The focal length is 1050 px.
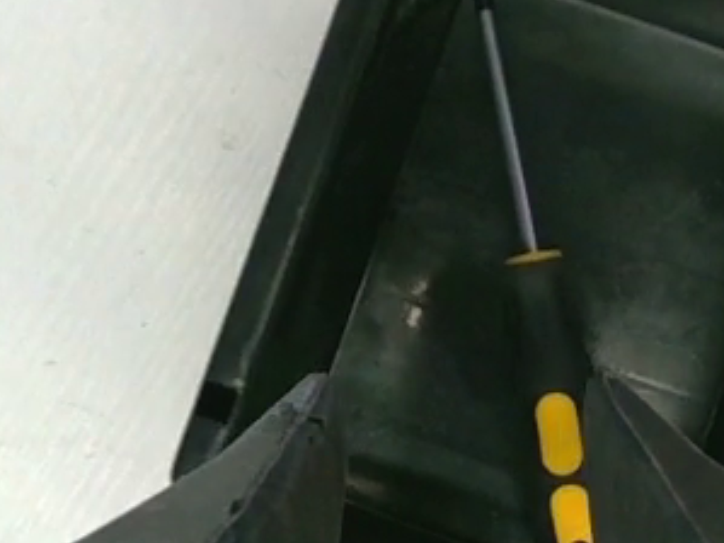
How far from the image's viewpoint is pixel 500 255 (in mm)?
263

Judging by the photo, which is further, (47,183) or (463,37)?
(47,183)

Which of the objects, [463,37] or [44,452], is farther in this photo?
[44,452]

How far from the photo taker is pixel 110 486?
0.286 metres

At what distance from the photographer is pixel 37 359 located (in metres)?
0.288

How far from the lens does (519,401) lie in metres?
0.258

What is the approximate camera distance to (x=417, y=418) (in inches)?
10.46

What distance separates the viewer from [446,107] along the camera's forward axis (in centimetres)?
26.5

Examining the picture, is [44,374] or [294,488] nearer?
[294,488]

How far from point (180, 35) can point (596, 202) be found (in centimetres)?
11.8

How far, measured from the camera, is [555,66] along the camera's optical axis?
0.856 feet

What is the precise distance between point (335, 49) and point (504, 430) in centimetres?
11.2

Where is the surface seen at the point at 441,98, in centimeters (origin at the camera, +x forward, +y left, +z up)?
(26.5, -2.1, 4.4)

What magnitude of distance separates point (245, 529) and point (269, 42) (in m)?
0.205

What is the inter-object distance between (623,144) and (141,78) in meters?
0.127

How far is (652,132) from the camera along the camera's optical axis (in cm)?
25.7

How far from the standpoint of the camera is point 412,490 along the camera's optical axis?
26.6 centimetres

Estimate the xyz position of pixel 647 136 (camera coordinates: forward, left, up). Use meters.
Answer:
(0.257, -0.072, 0.034)

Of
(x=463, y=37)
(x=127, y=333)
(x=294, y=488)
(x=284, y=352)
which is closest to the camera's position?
(x=294, y=488)

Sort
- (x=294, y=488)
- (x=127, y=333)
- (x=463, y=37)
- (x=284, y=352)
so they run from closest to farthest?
(x=294, y=488) → (x=284, y=352) → (x=463, y=37) → (x=127, y=333)

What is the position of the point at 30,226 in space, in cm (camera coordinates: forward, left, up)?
(28.8, 8.7, 1.2)

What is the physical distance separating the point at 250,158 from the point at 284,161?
8.2 cm

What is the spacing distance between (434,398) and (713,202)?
0.282 feet
